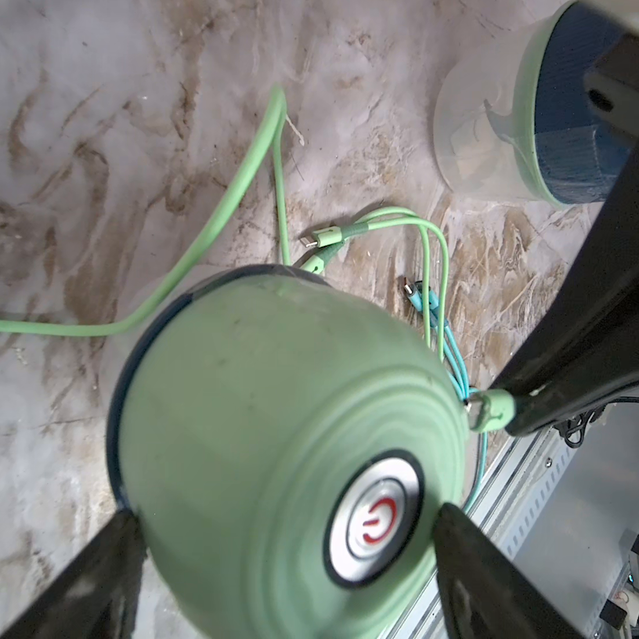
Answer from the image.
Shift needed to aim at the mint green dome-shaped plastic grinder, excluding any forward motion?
left 0.0 in, up 1.4 in
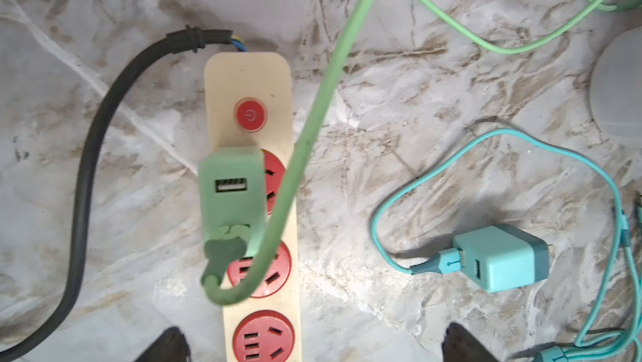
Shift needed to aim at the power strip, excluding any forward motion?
left 1.4 in, up 1.9 in
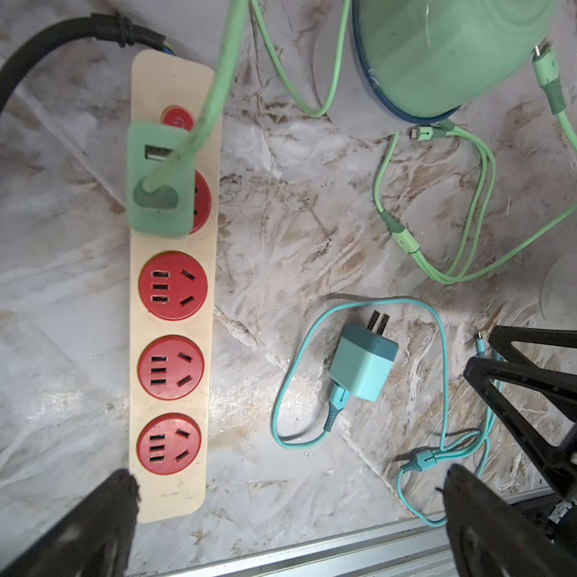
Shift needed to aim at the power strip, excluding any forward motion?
left 2.6 in, up 0.6 in
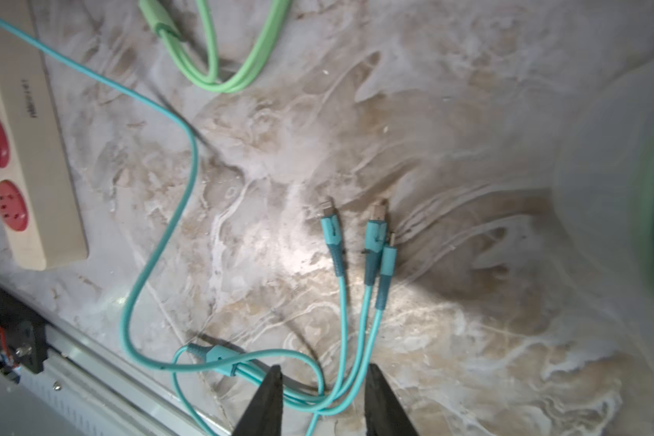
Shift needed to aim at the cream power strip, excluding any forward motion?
left 8.6 in, up 0.8 in
